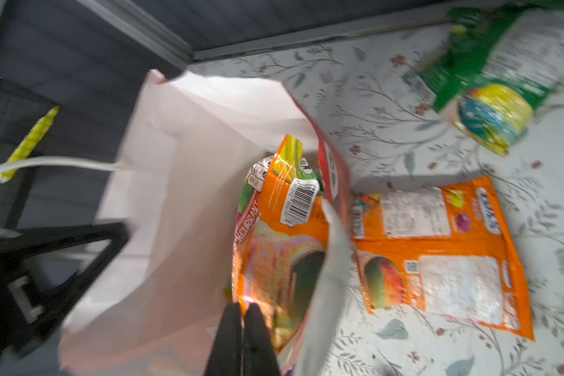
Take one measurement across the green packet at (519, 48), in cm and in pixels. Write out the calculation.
Physical size: about 11.5 cm
Endpoints: (471, 8), (558, 82)
Size in the image = sqrt((558 - 471)^2 + (82 - 8)^2) = 114 px
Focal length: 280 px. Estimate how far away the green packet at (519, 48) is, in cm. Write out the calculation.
Distance from the camera = focal length * physical size / size in the image = 280 * 11.5 / 114 = 28.2 cm
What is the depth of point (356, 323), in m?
0.341
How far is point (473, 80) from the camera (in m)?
0.287
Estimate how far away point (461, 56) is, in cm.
29.7
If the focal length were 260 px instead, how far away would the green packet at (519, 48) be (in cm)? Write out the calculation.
Distance from the camera = focal length * physical size / size in the image = 260 * 11.5 / 114 = 26.2 cm
